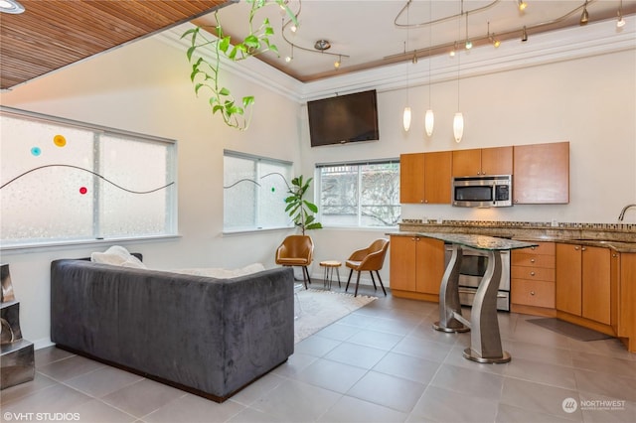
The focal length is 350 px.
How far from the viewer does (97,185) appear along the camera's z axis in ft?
12.2

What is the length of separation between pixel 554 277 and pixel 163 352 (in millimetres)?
4415

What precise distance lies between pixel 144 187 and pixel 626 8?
20.3 feet

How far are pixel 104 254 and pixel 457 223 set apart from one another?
4.62 m

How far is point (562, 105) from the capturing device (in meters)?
4.72

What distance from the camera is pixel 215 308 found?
2359 millimetres

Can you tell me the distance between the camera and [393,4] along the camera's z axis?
4137 mm

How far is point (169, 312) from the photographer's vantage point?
99.3 inches

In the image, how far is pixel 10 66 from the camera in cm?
228

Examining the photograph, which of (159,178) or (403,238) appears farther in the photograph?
(403,238)

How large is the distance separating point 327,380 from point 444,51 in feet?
16.4

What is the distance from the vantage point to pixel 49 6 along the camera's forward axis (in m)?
1.58

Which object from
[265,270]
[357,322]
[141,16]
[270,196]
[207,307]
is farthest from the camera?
[270,196]

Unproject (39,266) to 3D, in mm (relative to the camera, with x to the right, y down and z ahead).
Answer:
(-2557, 506, 3215)

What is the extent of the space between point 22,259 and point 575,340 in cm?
540

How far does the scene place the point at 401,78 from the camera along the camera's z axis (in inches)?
228

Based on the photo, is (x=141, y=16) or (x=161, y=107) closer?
(x=141, y=16)

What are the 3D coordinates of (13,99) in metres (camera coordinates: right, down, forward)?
(-2.64, -0.97, 3.04)

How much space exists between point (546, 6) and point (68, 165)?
18.4 feet

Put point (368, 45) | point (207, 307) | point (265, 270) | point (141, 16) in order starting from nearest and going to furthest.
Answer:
1. point (141, 16)
2. point (207, 307)
3. point (265, 270)
4. point (368, 45)

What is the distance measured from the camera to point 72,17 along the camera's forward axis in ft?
5.53

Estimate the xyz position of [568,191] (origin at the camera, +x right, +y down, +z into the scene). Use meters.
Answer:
(3.26, -0.27, 4.56)

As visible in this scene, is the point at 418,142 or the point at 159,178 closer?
the point at 159,178
